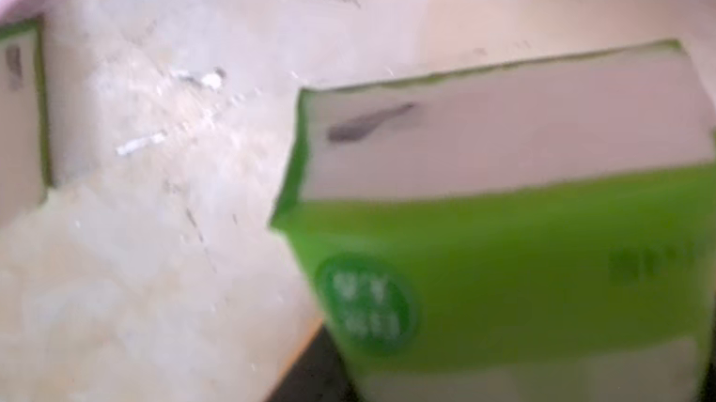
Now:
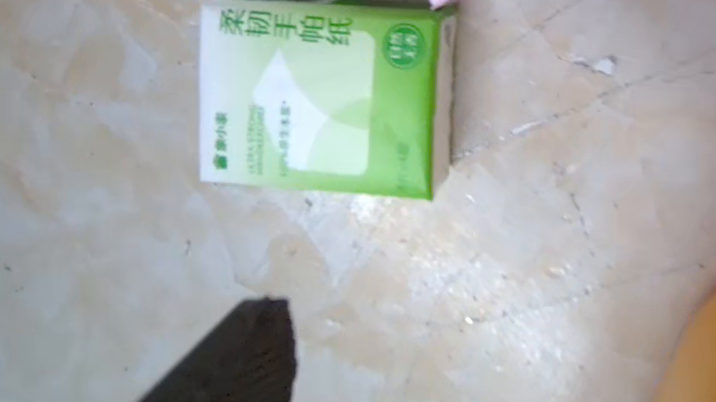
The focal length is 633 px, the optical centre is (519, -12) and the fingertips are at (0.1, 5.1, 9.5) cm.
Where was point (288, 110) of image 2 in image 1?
out of view
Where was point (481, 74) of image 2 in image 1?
[77, 93]
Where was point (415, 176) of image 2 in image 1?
out of view
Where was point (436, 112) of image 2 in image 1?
out of view
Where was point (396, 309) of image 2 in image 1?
[10, 337]
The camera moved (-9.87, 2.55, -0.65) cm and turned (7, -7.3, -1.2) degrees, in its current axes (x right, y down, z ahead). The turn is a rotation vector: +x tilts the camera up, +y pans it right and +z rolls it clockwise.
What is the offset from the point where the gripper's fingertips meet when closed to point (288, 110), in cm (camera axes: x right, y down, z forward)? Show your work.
Same point in image 1: out of view, so can't triangulate
Depth ≈ 19.1 cm
Right of the camera ≈ -7.0 cm
Down from the camera ≈ 3.4 cm
From the fingertips = (right, down, depth) - fingertips = (-7.0, 3.4, 19.1) - (0.1, 5.1, 9.5) = (-7.1, -1.7, 9.6) cm
Is that point where the fingertips would close? no
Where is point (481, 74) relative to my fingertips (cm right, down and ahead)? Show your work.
Same point in image 1: (77, 93)
Lens distortion: small
With the camera's turn undone = (77, 93) rotated by (-7, 7.3, 1.2) degrees = (176, 155)
Shift in x = 176 - 481 = -305 px
Pixels from centre = 176 - 519 = -343 px
Depth = (focal length × move right - pixels from centre × move ahead) / shift = (633 × (-9.87) - (-343) × (-0.65)) / (-305) = (-6247.71 - 222.95) / (-305) = -6470.66 / (-305) = 21.2 cm
Right of the camera ≈ -1.3 cm
Down from the camera ≈ 2.7 cm
From the fingertips = (right, down, depth) - fingertips = (-1.3, 2.7, 21.2) - (0.1, 5.1, 9.5) = (-1.4, -2.4, 11.7) cm
Is that point where the fingertips would close? no
